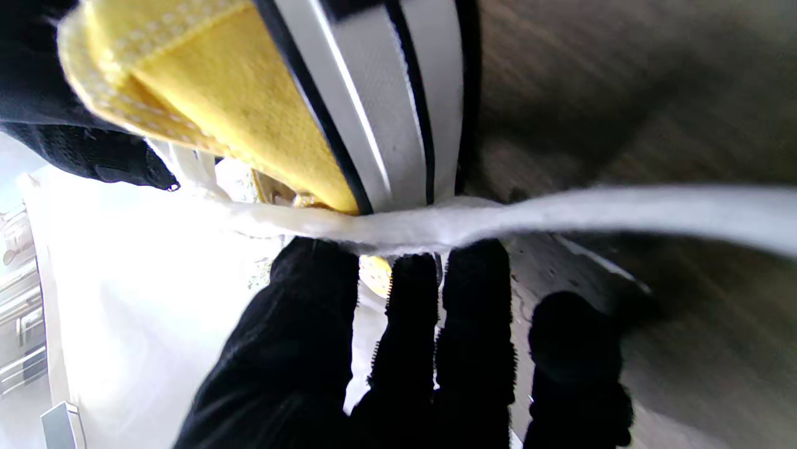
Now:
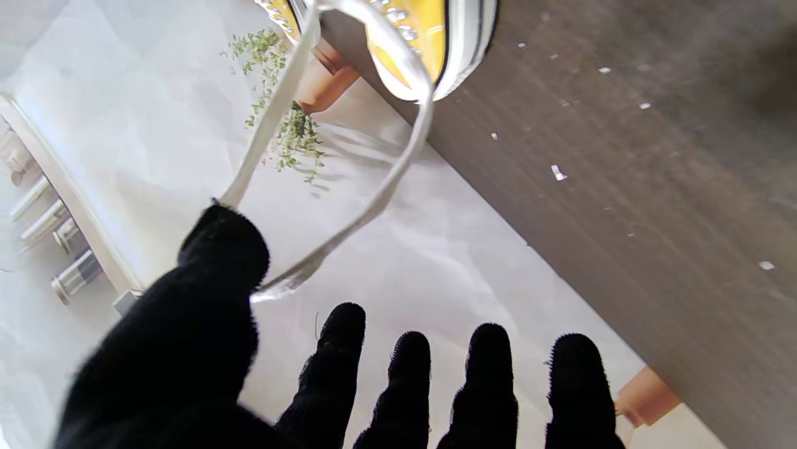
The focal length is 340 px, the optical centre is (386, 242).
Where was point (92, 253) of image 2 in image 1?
[44, 351]
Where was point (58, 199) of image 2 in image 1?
[38, 286]
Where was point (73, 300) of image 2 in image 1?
[4, 399]
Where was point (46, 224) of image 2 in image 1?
[14, 310]
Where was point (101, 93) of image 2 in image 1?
[121, 194]
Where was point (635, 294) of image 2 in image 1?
out of view
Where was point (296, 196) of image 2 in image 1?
hidden
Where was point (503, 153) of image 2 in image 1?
hidden
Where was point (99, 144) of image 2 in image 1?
[100, 239]
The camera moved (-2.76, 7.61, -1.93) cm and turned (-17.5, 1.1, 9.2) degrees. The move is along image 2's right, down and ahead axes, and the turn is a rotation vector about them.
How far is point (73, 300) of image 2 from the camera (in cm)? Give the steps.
In image 1: (4, 399)
Lens distortion: too large to triangulate
Depth ≈ 60.0 cm
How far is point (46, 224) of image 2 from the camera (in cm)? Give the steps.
In image 1: (14, 310)
Lens distortion: too large to triangulate
Depth ≈ 62.8 cm
